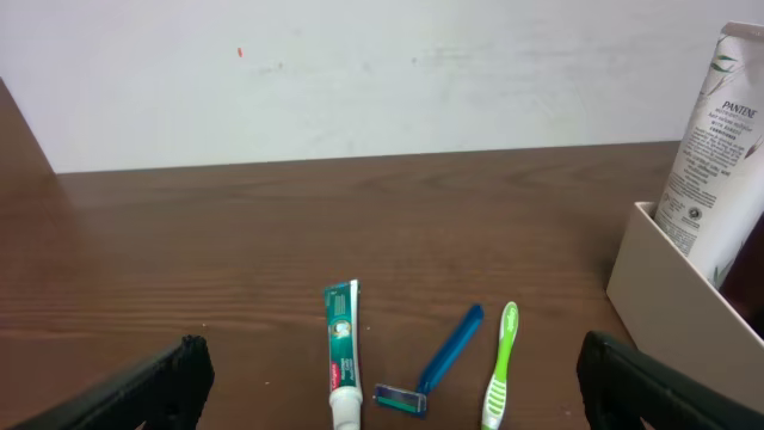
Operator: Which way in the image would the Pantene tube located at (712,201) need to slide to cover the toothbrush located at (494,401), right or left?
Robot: left
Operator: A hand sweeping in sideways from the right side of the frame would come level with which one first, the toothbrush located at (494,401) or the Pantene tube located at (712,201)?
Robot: the Pantene tube
